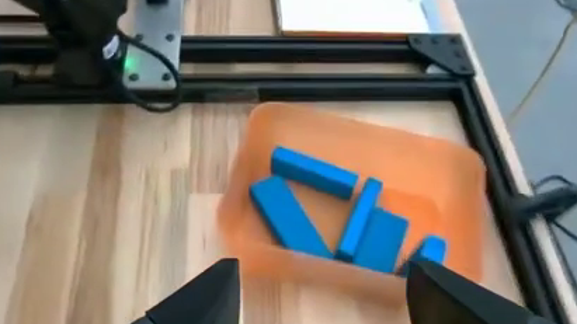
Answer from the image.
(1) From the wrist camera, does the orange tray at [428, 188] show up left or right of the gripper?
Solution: Right.
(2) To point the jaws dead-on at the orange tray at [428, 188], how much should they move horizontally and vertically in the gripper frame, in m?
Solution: 0.122 meters right; 0.076 meters down.
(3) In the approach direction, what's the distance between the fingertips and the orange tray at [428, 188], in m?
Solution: Roughly 0.288 meters.
